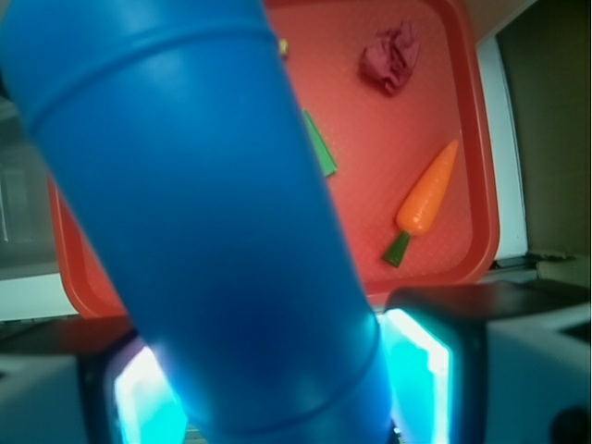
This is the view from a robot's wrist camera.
sensor-to-surface at (x=94, y=302) distance:
28.3cm
camera-to-toy carrot at (x=424, y=203) distance:
26.6cm
viewer distance to the blue bottle at (x=199, y=231):
5.0cm
point-to-point distance the crumpled red cloth at (x=390, y=56)–the surface at (x=540, y=110):
14.9cm
the red tray at (x=466, y=185) observed depth:
28.4cm
